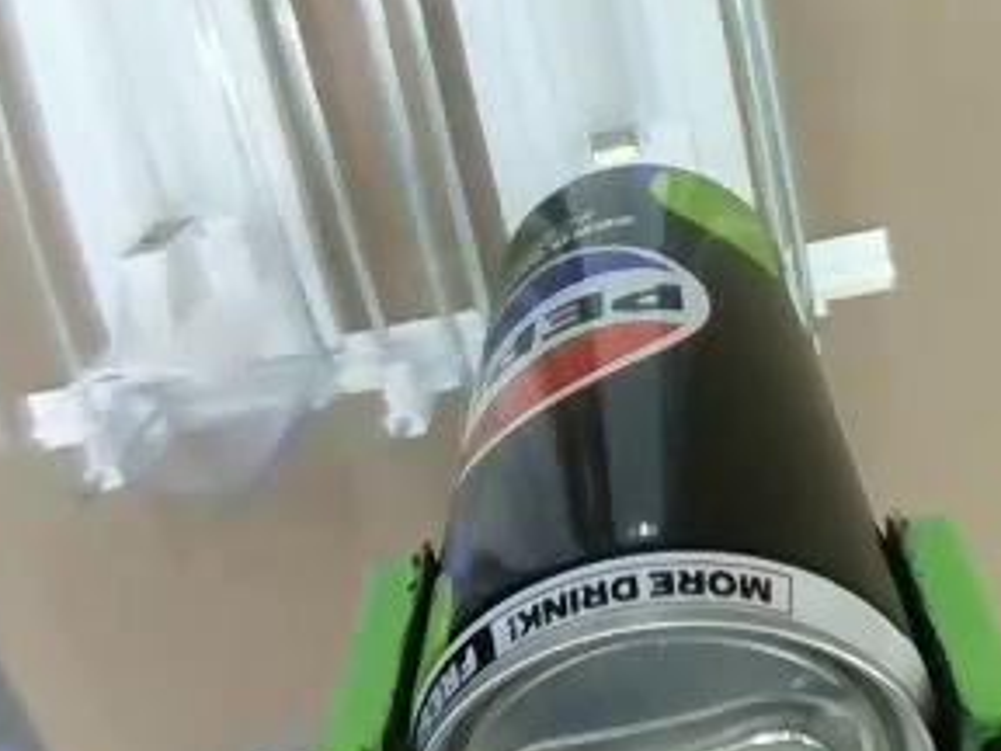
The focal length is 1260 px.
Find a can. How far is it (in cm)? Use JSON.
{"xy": [665, 540], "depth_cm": 11.2}
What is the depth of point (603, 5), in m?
0.312
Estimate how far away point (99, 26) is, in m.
0.310
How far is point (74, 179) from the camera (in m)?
0.322
